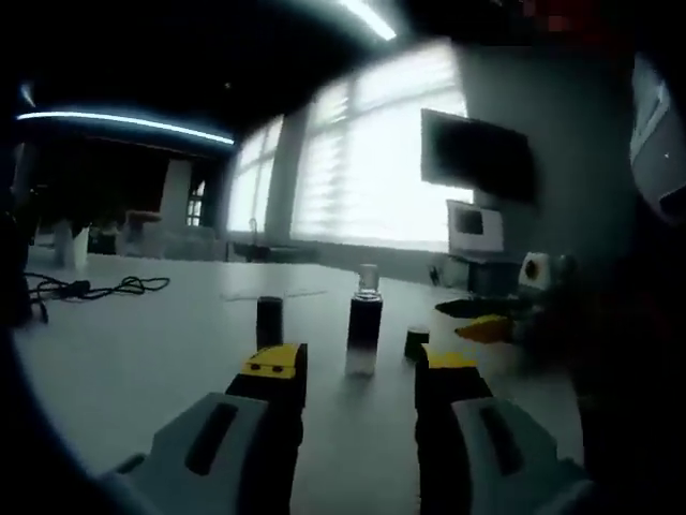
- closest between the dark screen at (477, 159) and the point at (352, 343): the point at (352, 343)
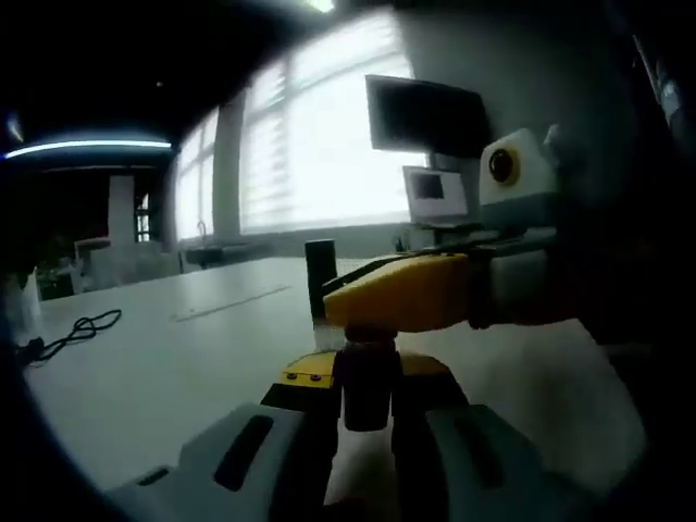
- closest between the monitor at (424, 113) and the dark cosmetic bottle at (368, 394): the dark cosmetic bottle
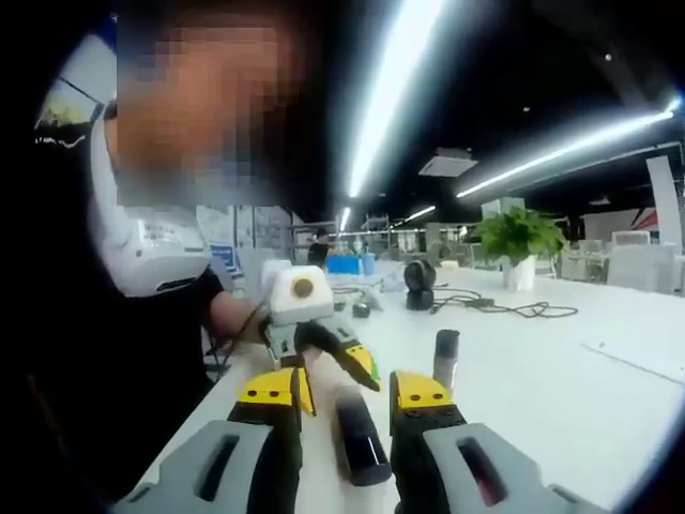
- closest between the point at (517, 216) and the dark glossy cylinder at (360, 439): the dark glossy cylinder at (360, 439)
